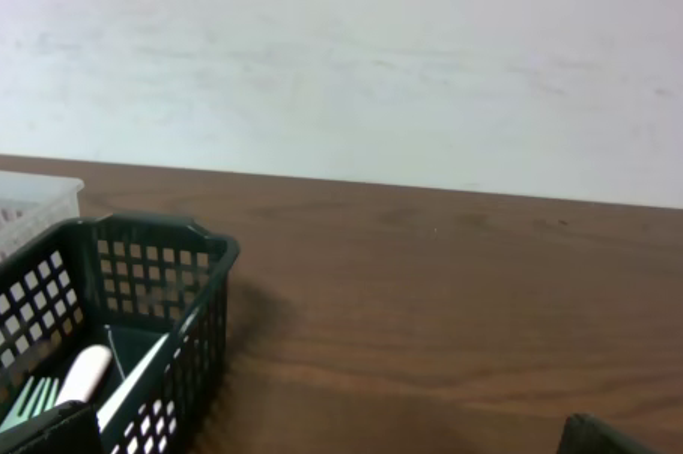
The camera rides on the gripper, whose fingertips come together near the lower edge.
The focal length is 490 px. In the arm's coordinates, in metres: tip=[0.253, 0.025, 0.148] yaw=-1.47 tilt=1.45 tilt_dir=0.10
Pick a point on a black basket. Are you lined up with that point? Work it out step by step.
Black basket: at (113, 283)
Spot straight below the gripper: below the image
Gap right in the image ≈ -0.154 m
Gap up in the image ≈ 0.227 m
Image right, in the arm's axes = (cos(yaw), sin(yaw)) = (cos(-1.47), sin(-1.47)) = (0.101, -0.995)
Image up, in the arm's axes = (-sin(yaw), cos(yaw)) = (0.995, 0.101)
Move = gap right × image right + gap up × image up = -0.154 × (0.101, -0.995) + 0.227 × (0.995, 0.101) = (0.210, 0.176) m
Target = tip + move = (0.253, 0.025) + (0.210, 0.176) = (0.463, 0.201) m
Distance to move = √(0.210² + 0.176²) = 0.274 m
Lined up (within 0.02 m)? 0.274 ≥ 0.02, so no
